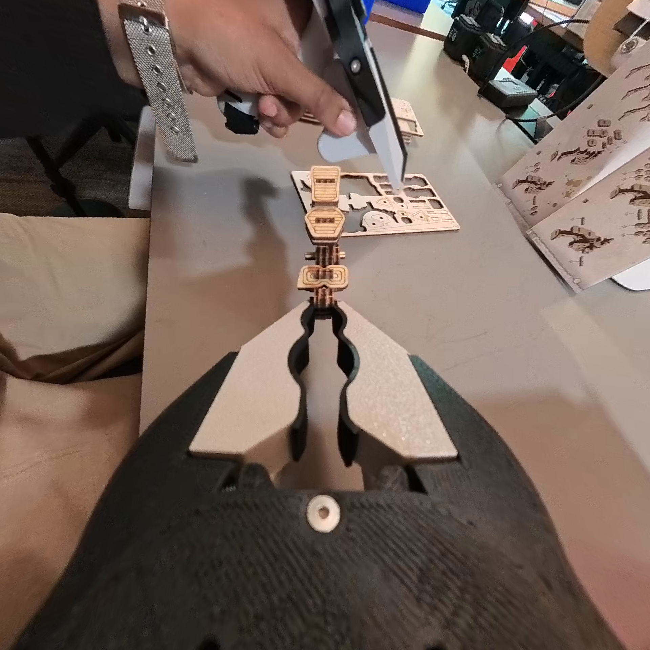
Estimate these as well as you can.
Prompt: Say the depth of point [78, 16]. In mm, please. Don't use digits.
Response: one hundred fifty-four millimetres

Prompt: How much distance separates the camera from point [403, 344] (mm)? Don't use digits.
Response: two hundred five millimetres

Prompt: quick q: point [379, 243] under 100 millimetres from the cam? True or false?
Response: false

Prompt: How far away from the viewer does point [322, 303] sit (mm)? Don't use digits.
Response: one hundred twenty-eight millimetres

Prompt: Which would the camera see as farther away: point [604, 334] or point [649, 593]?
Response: point [604, 334]

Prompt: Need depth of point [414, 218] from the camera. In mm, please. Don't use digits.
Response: two hundred eighty-three millimetres

